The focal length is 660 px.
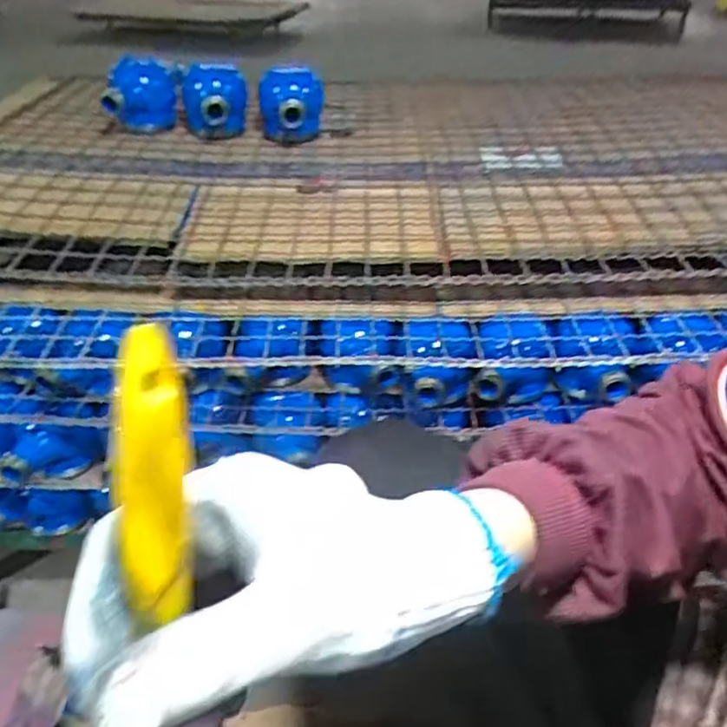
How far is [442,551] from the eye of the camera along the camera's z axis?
0.240m

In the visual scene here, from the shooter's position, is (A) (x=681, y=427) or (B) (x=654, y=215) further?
(B) (x=654, y=215)

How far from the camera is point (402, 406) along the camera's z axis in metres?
0.749

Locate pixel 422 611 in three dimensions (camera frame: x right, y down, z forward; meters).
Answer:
(0.020, 0.083, 0.222)

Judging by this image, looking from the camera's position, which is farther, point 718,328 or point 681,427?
point 718,328

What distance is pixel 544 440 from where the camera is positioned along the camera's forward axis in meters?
0.300

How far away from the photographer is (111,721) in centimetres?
16.1

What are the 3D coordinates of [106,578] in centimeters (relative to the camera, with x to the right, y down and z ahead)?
(-7.2, 6.0, 18.5)

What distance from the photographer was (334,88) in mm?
1145

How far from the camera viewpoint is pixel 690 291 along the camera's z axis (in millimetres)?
744

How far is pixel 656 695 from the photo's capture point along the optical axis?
0.398 meters

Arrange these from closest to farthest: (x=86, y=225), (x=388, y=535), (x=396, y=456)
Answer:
1. (x=388, y=535)
2. (x=396, y=456)
3. (x=86, y=225)

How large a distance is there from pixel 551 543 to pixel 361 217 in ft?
1.592

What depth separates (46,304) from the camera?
2.344 ft

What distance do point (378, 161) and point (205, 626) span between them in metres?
0.736

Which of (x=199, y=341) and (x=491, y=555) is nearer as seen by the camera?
(x=491, y=555)

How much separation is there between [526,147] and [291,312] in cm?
41.5

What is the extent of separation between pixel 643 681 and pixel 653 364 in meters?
0.344

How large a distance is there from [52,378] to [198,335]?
152 millimetres

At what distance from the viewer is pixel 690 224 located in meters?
0.688

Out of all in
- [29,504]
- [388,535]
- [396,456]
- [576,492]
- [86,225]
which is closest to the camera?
[388,535]

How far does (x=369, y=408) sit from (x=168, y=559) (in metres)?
0.577

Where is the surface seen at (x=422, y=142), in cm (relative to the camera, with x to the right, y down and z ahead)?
(8.2, -30.3, 90.8)
